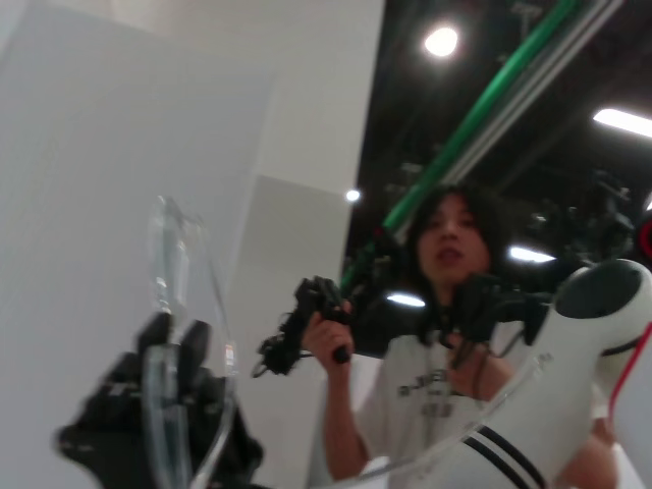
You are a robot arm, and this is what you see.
How much extra depth does the spot at (402, 70) have over the spot at (311, 238)?
A: 1.25 m
B: 2.37 m
C: 4.49 m
B
How much extra depth does the spot at (267, 196) have over the spot at (126, 101)?
A: 1.20 m
B: 2.24 m
A
How much extra depth does the spot at (632, 139) have over the spot at (118, 77)?
A: 6.72 m
B: 3.37 m
B
What is the distance between the camera and the spot at (357, 33)?
A: 1.26 m
B: 4.98 m
C: 2.50 m
C
